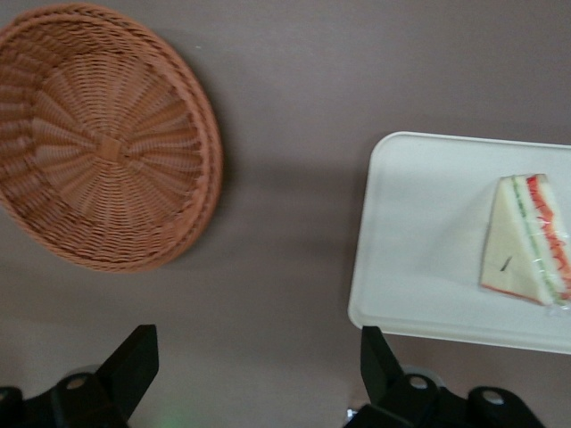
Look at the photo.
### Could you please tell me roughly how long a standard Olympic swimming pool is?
50 metres.

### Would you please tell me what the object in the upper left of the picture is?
It is a round, reddish-brown wicker basket.

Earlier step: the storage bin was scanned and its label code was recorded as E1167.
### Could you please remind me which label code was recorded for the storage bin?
E1167.

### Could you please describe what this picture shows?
The picture shows a grey surface seen from above, with a round woven item on the left, a wrapped wedge of food on a white tray on the right, and black gripper parts along the bottom edge.

### Given 7 in, is the basket at (99,135) nearer the camera than that?
No.

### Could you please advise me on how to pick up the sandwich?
Gently, without squeezing it.

